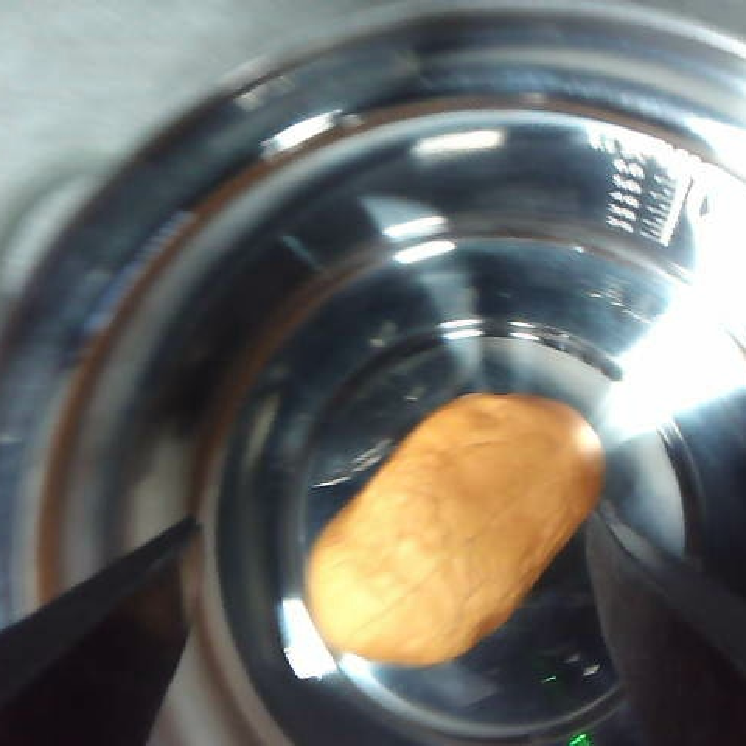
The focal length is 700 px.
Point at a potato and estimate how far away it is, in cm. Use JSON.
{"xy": [425, 563], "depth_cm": 16.8}
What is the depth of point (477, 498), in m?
0.17
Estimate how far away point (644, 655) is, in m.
0.10
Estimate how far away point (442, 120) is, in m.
0.17
